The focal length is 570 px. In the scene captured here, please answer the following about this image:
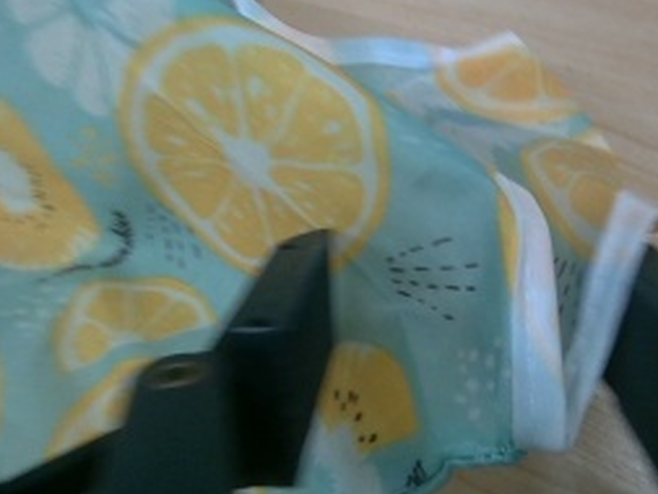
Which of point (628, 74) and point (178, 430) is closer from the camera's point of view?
point (178, 430)

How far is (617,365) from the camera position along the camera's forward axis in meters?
0.083

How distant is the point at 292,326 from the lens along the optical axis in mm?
75

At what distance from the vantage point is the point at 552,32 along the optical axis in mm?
166

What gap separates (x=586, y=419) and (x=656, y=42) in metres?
0.112

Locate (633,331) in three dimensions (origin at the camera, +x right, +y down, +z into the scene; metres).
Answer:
(0.044, 0.012, 0.077)

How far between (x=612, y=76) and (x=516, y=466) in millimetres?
111

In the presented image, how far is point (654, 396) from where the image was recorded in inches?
2.89

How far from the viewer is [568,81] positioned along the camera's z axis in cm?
15.6

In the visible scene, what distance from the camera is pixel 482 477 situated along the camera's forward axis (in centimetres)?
11.2

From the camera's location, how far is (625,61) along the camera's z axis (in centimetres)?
15.3

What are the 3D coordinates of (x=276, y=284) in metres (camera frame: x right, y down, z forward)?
(-0.007, 0.006, 0.085)

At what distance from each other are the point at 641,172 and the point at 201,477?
0.132 m

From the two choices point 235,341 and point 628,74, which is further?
point 628,74

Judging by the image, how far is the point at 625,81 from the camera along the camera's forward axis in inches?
5.94

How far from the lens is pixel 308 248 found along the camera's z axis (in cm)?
9.7

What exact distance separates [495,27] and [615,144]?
2.25 inches

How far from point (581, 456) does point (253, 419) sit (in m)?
0.080

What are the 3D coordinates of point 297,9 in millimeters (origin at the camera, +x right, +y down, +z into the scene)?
(-10, -85, 203)

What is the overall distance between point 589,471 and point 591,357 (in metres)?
0.046
